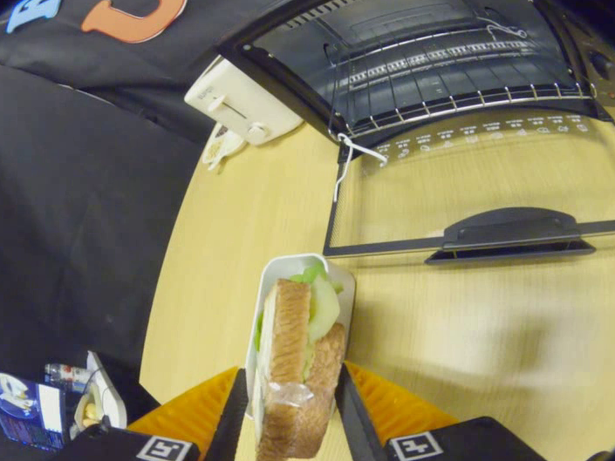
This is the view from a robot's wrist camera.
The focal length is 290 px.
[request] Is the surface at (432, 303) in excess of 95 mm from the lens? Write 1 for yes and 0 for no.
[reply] 1
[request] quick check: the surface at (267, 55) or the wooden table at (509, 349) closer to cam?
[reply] The wooden table at (509, 349)
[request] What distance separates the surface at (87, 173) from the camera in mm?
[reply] About 662 mm
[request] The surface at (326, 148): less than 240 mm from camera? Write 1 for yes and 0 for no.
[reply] 0
